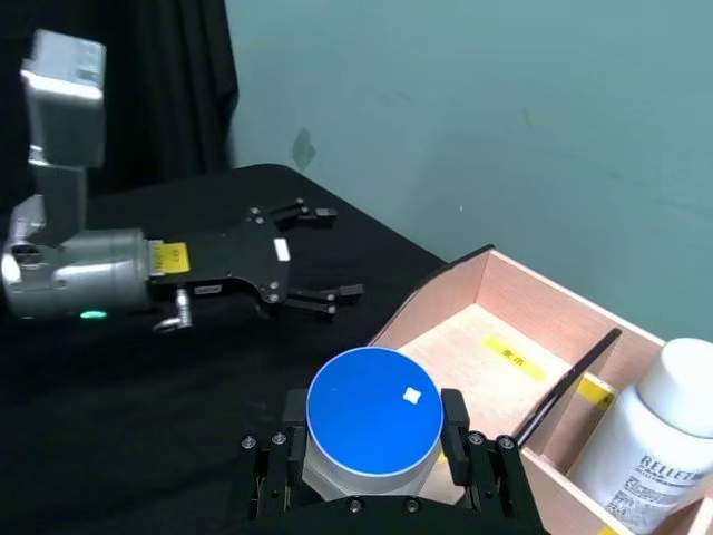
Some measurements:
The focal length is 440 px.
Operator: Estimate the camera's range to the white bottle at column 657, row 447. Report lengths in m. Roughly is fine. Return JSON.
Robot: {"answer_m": 0.19}
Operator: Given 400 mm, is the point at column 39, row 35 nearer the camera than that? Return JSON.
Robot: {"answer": true}
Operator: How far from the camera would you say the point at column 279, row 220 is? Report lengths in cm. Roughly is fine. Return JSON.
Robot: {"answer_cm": 35}
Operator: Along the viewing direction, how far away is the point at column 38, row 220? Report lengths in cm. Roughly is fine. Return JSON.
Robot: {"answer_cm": 23}
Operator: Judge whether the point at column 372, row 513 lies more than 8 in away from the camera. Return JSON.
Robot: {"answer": false}
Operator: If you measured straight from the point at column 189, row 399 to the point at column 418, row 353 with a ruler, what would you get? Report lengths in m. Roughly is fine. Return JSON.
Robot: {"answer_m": 0.20}
